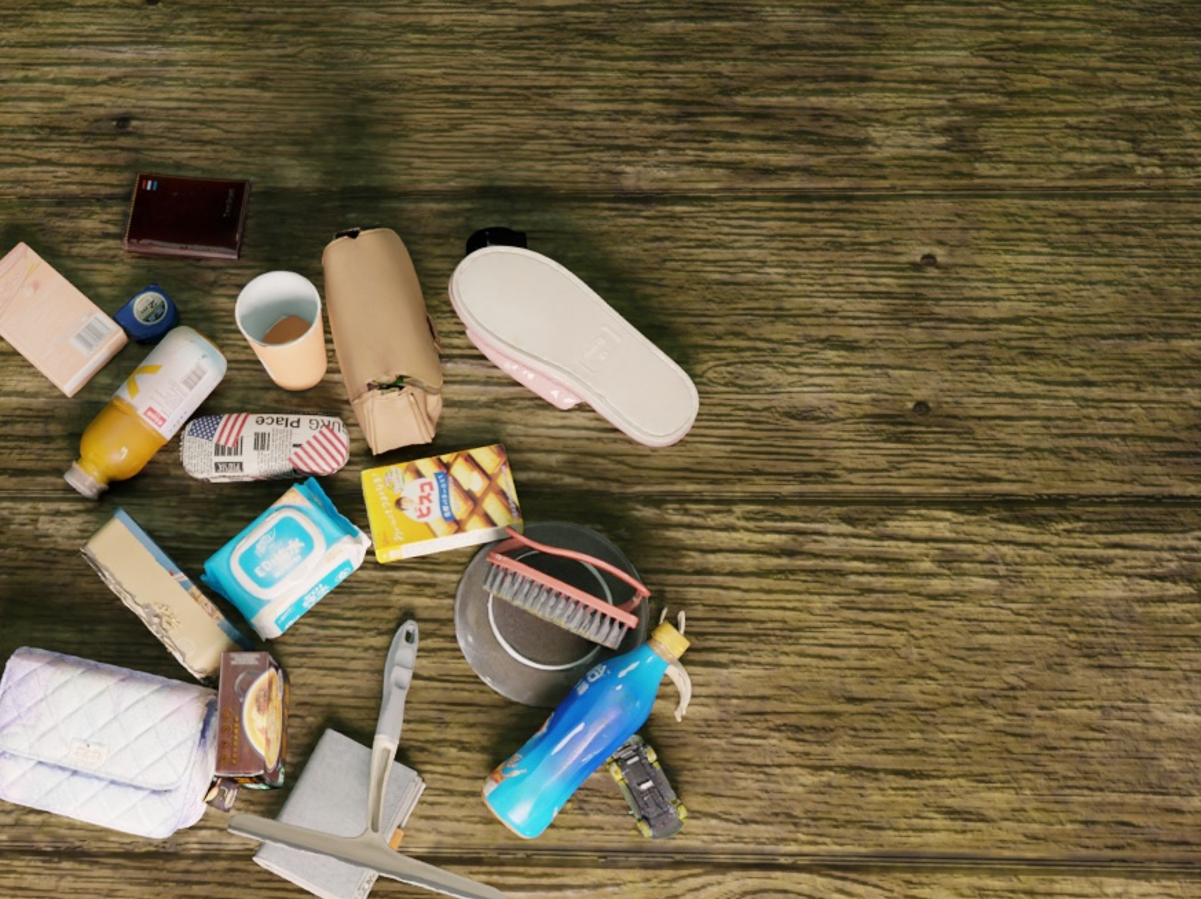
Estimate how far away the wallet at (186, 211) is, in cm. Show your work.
Edges: (129, 213), (245, 221)
True span ≈ 12.1 cm
Span in the image = sqrt((245 - 129)^2 + (221 - 213)^2) = 116 px
Focal length ≈ 1260 px
Depth = focal length * true span / span in the image = 1260 * 12.1 / 116 = 131.4 cm
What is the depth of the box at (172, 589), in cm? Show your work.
Edges: (94, 533), (220, 664)
True span ≈ 16.4 cm
Span in the image = sqrt((220 - 94)^2 + (664 - 533)^2) = 182 px
Depth = focal length * true span / span in the image = 1260 * 16.4 / 182 = 113.5 cm
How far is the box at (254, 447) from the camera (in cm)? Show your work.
Edges: (180, 447), (349, 447)
True span ≈ 16.2 cm
Span in the image = 349 - 180 = 169 px
Depth = focal length * true span / span in the image = 1260 * 16.2 / 169 = 120.8 cm
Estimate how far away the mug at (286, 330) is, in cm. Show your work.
Edges: (286, 271), (287, 390)
True span ≈ 11.4 cm
Span in the image = sqrt((287 - 286)^2 + (390 - 271)^2) = 119 px
Depth = focal length * true span / span in the image = 1260 * 11.4 / 119 = 120.7 cm
